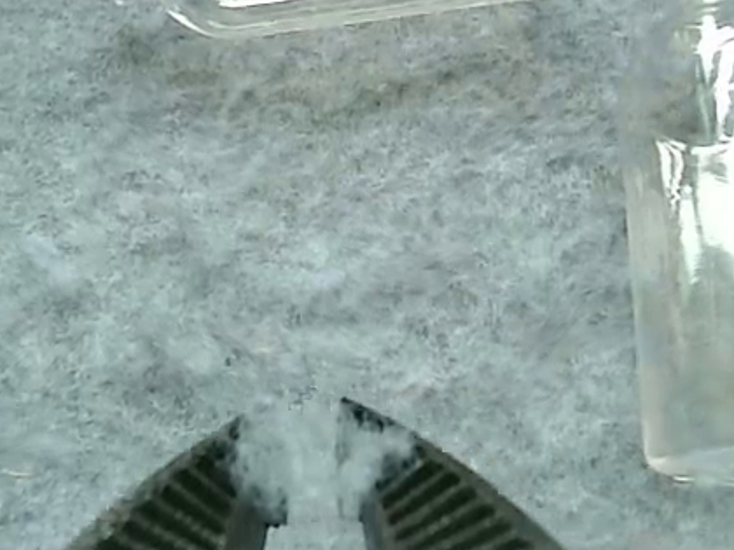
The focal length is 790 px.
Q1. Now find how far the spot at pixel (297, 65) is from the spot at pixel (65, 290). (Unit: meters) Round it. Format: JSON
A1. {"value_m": 0.08}

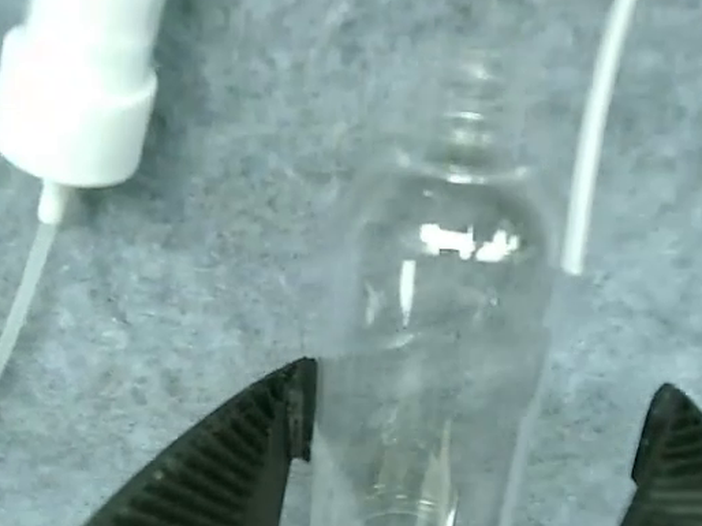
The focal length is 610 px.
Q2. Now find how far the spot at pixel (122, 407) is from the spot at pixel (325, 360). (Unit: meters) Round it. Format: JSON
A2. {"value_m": 0.05}

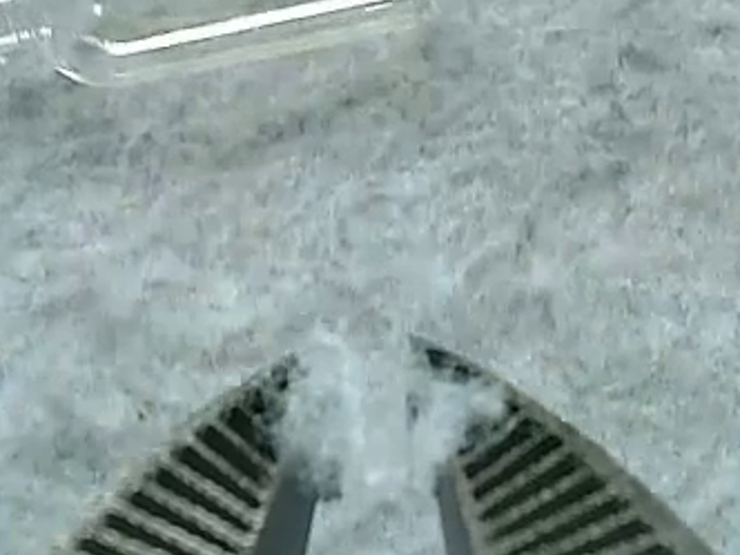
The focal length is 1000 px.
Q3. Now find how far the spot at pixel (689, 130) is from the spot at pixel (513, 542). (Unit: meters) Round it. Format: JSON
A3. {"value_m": 0.17}

